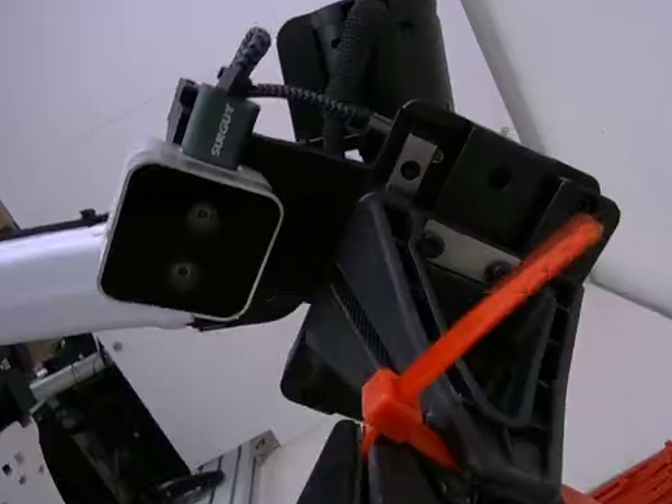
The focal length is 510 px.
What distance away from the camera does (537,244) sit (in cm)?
14.2

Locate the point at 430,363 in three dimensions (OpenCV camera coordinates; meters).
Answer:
(0.017, 0.020, 0.090)

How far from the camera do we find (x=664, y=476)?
0.46 meters

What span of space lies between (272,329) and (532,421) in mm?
783

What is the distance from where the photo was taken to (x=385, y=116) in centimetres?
20.2

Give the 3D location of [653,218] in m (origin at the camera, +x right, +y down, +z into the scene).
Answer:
(0.423, -0.044, 0.654)

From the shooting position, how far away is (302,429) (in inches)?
35.23

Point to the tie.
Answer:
[503, 290]

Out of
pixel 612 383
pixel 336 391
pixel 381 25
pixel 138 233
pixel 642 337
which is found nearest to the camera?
pixel 138 233

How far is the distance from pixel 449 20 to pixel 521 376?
2.650 ft

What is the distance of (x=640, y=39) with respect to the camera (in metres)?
0.54

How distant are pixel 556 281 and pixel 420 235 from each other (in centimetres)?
4.1

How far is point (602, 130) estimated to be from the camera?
67.5 centimetres

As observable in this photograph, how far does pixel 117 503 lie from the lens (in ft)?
6.51

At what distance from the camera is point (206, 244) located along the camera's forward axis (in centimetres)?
14.2

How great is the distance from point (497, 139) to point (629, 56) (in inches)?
21.55

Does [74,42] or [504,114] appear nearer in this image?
[74,42]

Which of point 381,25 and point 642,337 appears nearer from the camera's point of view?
point 381,25
